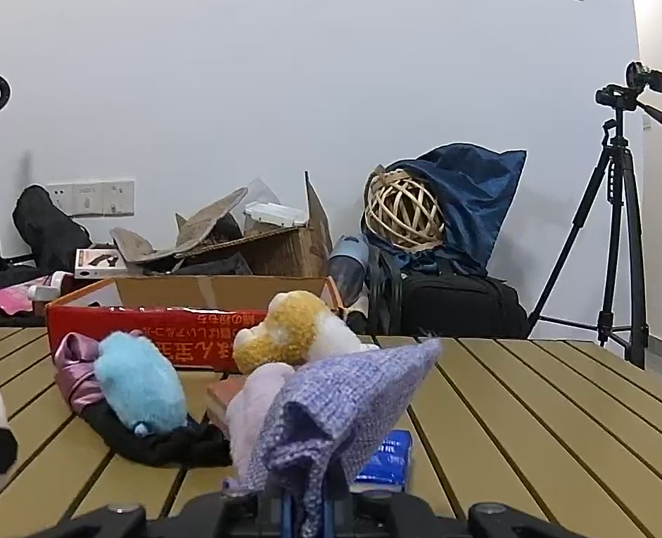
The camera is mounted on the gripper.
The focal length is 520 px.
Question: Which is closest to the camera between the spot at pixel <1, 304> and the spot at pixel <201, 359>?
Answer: the spot at pixel <201, 359>

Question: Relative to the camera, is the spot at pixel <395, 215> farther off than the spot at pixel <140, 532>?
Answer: yes

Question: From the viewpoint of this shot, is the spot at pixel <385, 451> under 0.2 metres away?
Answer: no

